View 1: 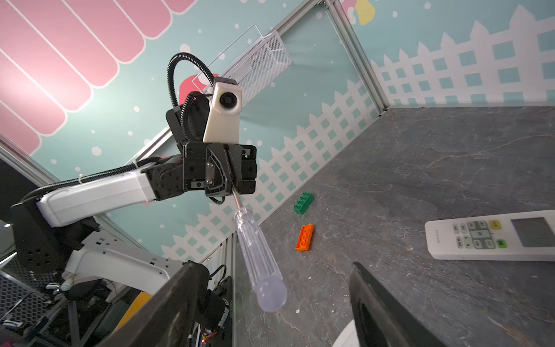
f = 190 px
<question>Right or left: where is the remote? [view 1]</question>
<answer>Right</answer>
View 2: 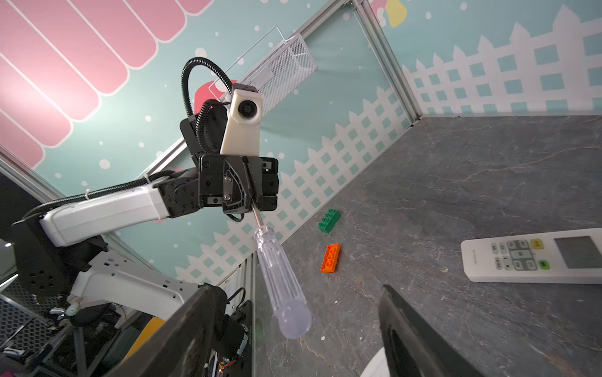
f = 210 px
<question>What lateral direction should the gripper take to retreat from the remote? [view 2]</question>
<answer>Left</answer>
